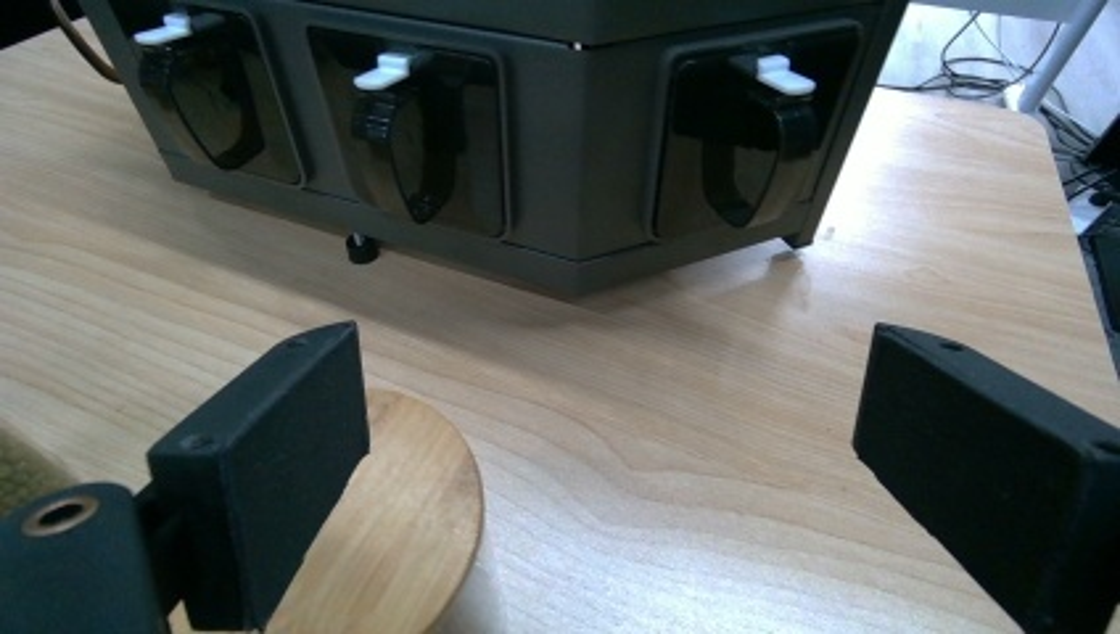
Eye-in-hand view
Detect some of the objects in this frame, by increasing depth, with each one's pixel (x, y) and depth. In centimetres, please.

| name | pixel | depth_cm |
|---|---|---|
| round wooden board | [400, 545] | 12.1 |
| black coffee machine | [569, 146] | 20.8 |

